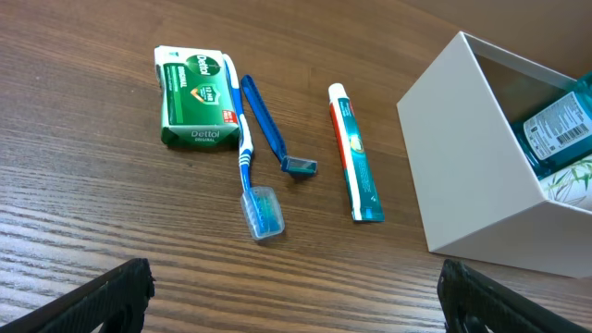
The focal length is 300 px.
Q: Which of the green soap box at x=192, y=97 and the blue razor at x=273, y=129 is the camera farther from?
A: The blue razor, it's more distant.
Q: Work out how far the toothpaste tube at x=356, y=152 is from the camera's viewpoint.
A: About 0.27 meters.
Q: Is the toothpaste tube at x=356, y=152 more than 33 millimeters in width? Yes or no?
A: no
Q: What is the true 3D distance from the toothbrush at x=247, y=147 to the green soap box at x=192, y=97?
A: approx 0.05 meters
